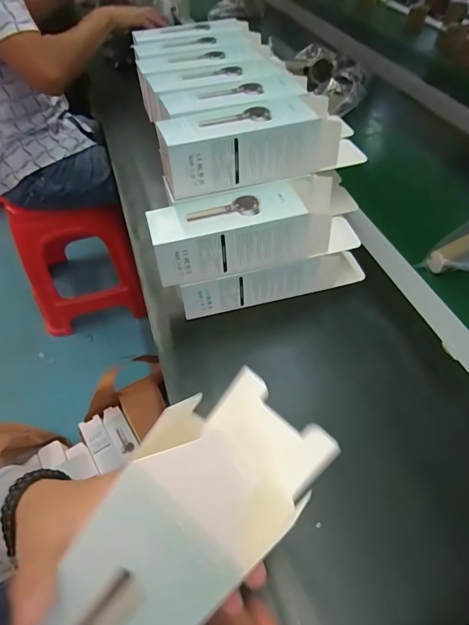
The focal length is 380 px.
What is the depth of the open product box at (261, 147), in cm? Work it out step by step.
Opposite edges: (162, 165), (344, 128)
Real size ≈ 20.2 cm
Apparent size = √((344 − 162)² + (165 − 128)²) = 186 px
Depth = focal length × real size ÷ apparent size = 380 × 20.2 ÷ 186 = 41.3 cm
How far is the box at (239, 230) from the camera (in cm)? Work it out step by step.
Opposite edges: (153, 249), (333, 211)
Real size ≈ 20.2 cm
Apparent size = √((333 − 153)² + (249 − 211)²) = 184 px
Depth = focal length × real size ÷ apparent size = 380 × 20.2 ÷ 184 = 41.7 cm
